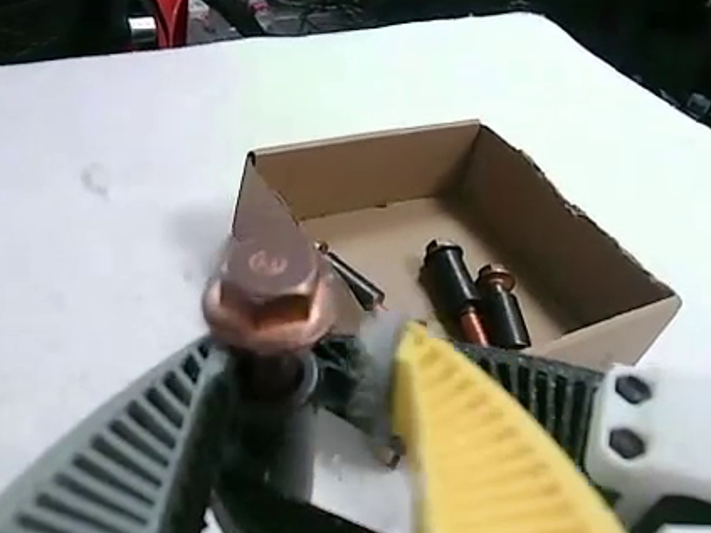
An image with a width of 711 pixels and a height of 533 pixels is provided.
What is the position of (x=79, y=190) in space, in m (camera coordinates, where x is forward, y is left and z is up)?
(0.372, 0.139, 0.038)

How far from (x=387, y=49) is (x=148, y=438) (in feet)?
1.730

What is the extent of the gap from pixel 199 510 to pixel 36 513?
0.071 feet

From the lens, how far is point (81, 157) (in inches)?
15.43

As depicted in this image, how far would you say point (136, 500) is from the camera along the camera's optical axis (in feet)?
0.290

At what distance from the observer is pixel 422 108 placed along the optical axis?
53.0 centimetres

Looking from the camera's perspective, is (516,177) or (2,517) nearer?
(2,517)

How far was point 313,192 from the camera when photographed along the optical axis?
1.279ft

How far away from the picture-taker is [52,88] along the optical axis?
0.430 meters

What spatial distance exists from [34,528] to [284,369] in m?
0.047

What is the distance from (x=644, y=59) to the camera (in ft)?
5.747

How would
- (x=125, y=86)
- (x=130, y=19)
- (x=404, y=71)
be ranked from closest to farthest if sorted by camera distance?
1. (x=125, y=86)
2. (x=404, y=71)
3. (x=130, y=19)

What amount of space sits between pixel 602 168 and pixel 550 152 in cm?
3.7

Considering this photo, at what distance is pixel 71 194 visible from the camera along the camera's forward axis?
1.209 feet

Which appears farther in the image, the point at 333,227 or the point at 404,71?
the point at 404,71

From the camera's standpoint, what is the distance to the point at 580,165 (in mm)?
527

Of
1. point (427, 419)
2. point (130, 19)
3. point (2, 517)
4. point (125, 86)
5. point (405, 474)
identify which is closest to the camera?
point (2, 517)

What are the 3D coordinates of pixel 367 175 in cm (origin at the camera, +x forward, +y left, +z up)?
(40.5, -0.6, 4.9)

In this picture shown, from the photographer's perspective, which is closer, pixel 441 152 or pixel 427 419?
pixel 427 419

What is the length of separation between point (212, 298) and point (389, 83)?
1.487ft

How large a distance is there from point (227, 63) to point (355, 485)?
0.316 metres

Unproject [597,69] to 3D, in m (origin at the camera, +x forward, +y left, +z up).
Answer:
(0.659, -0.205, 0.168)

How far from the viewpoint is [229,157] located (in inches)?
16.82
